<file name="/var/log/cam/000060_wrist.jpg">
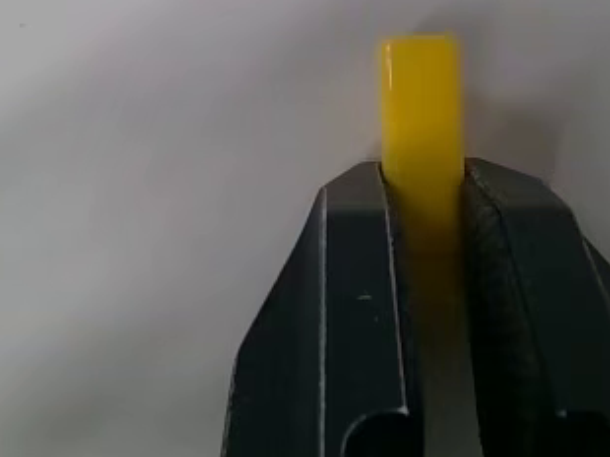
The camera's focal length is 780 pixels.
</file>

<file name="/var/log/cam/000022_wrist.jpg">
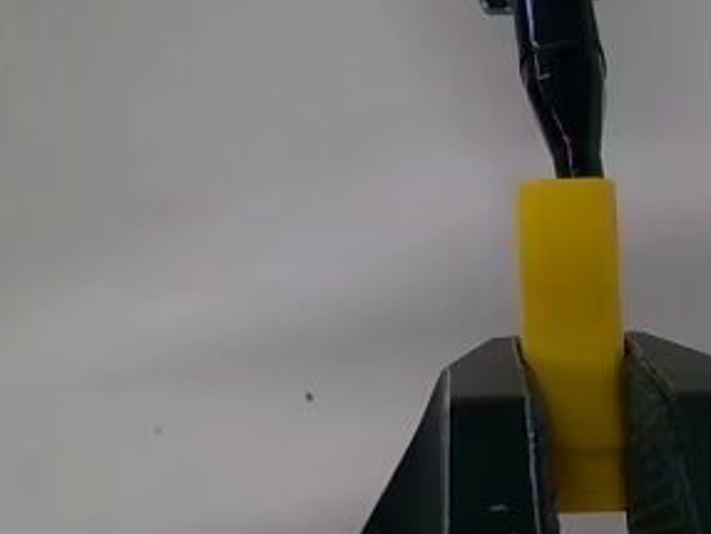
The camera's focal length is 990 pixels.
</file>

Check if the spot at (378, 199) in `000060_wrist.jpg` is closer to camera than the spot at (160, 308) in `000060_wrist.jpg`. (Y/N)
Y

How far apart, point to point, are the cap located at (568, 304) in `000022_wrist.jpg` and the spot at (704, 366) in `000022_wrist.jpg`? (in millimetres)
I'd say 15mm.

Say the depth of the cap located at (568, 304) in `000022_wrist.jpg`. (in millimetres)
Around 91mm.

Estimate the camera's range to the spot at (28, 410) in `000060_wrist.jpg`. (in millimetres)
About 100mm.

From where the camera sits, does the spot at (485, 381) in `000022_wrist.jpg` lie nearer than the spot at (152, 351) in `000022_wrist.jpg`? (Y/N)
Y

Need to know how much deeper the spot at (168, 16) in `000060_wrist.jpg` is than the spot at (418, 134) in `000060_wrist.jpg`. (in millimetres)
21mm, approximately.

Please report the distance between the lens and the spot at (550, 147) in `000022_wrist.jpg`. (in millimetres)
About 108mm from the camera.

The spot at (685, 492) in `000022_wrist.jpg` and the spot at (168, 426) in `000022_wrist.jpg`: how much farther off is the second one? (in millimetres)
By about 121mm.

